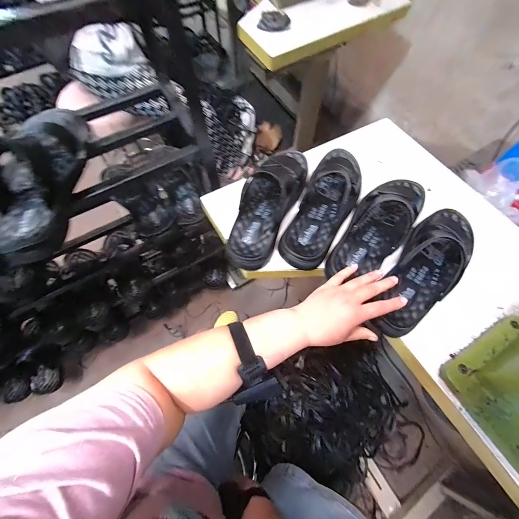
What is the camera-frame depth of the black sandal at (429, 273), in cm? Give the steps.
Edges: (460, 213), (389, 336)
Actual size parallel to the image plane ~ 24.6 cm
Size in the image = sqrt((460 - 389)**2 + (336 - 213)**2) = 142 px
Focal length ~ 240 px
Distance = focal length * actual size / size in the image = 240 * 24.6 / 142 = 41.6 cm
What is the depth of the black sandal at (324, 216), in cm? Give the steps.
Edges: (350, 154), (294, 267)
Actual size parallel to the image plane ~ 24.1 cm
Size in the image = sqrt((350 - 294)**2 + (267 - 154)**2) = 126 px
Distance = focal length * actual size / size in the image = 240 * 24.1 / 126 = 45.9 cm
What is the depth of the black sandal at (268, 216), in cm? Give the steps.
Edges: (291, 150), (235, 267)
Actual size parallel to the image plane ~ 24.6 cm
Size in the image = sqrt((291 - 235)**2 + (267 - 150)**2) = 130 px
Distance = focal length * actual size / size in the image = 240 * 24.6 / 130 = 45.4 cm
